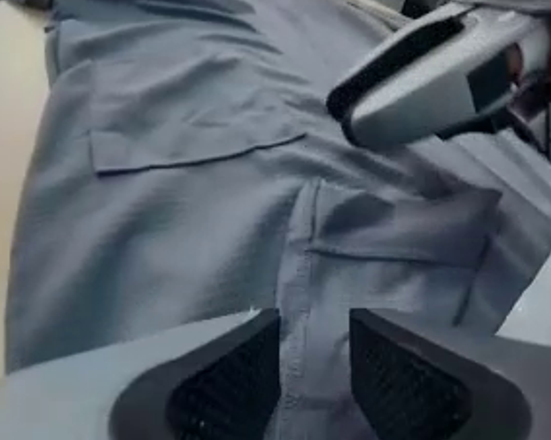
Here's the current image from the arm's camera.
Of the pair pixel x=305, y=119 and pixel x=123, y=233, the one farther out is pixel x=305, y=119.
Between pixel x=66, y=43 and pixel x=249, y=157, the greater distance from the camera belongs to pixel x=66, y=43.
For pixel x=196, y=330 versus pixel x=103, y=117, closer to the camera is pixel x=196, y=330.
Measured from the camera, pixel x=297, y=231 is 15.5 centimetres away.
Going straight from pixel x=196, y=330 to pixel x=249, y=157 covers 12.0 centimetres.
